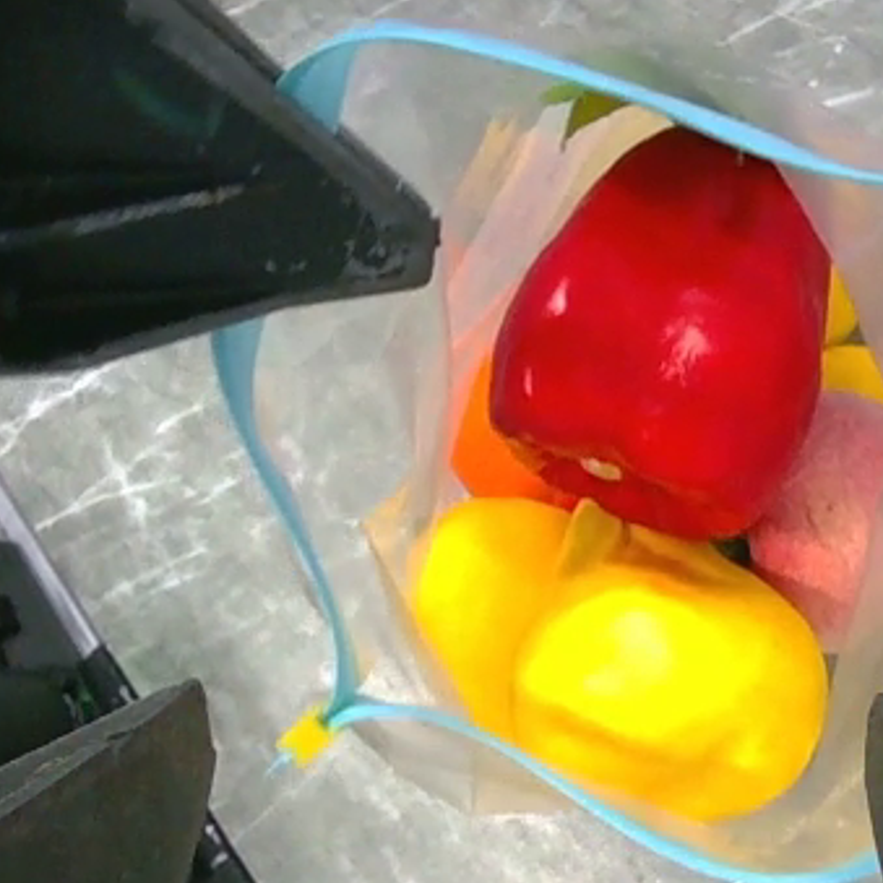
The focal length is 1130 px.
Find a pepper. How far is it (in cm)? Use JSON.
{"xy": [657, 345], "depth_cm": 22.3}
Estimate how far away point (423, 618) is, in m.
0.30
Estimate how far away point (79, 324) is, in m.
0.18
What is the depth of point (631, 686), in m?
0.24
